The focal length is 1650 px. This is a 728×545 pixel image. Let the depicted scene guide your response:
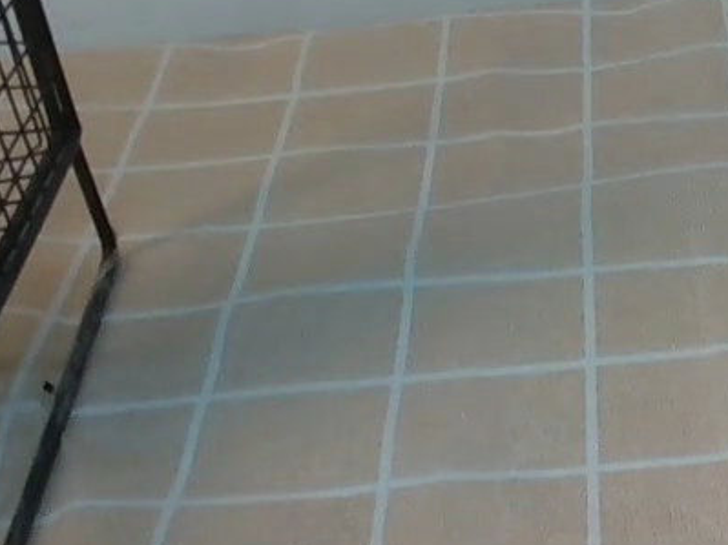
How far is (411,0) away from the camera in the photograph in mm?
619

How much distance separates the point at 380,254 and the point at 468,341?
0.053 metres

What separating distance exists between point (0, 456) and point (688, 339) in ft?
0.578

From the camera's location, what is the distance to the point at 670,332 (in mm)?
425

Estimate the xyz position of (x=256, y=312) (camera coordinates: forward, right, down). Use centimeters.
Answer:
(47.0, -2.9, 1.1)

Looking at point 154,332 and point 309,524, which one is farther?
point 154,332

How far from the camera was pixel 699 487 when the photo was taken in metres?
0.375

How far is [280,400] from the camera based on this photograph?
434 mm

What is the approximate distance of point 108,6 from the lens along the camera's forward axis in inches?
25.03

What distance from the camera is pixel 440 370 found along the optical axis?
1.415ft

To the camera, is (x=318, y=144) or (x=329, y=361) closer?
(x=329, y=361)

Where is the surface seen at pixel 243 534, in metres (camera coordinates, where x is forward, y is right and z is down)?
(0.395, -0.028, 0.061)

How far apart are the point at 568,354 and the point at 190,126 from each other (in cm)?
19.2

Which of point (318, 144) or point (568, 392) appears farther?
point (318, 144)

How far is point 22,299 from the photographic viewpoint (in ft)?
1.625

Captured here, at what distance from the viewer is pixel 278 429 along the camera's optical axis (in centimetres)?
42.4

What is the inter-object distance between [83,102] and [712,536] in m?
0.315

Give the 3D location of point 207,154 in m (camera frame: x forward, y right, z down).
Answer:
(0.552, -0.050, -0.038)

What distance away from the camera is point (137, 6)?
2.081 feet

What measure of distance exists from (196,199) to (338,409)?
12.4 cm

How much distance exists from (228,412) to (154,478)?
1.07 inches
